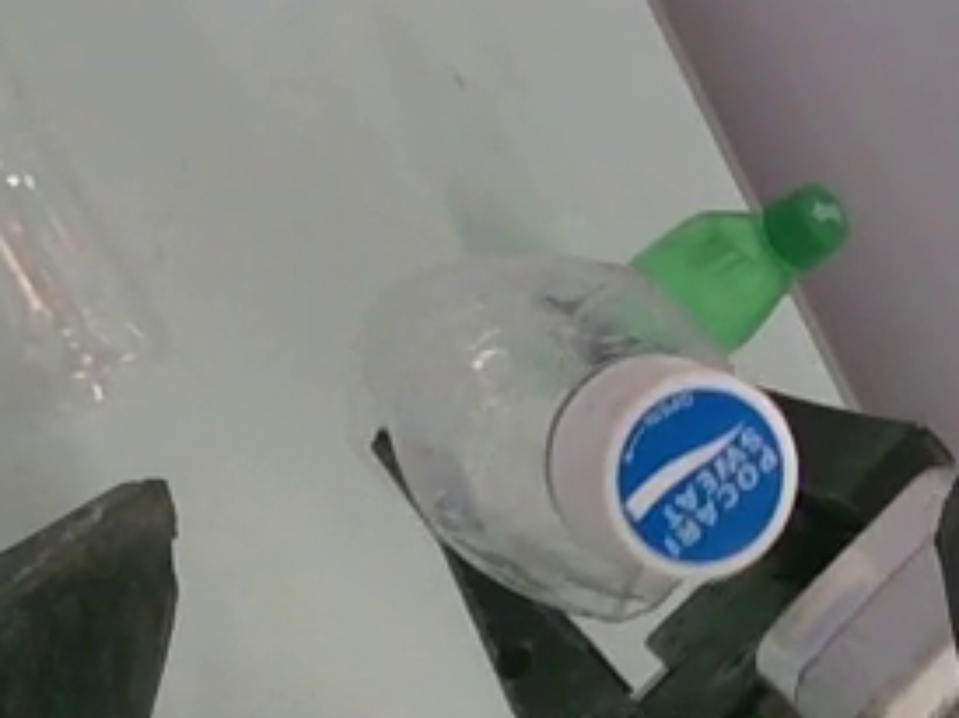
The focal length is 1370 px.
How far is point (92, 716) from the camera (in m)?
0.125
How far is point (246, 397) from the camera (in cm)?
54.0
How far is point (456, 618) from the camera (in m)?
0.558
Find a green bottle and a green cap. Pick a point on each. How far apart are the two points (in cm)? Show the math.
Green bottle: at (726, 264), depth: about 57.3 cm
Green cap: at (806, 225), depth: about 54.8 cm
Gap across the image: about 3.2 cm
Depth gap = 57.3 - 54.8 = 2.5 cm
Distance = sqrt(gap across the image^2 + depth gap^2) = sqrt(3.2^2 + 2.5^2) = 4.1 cm
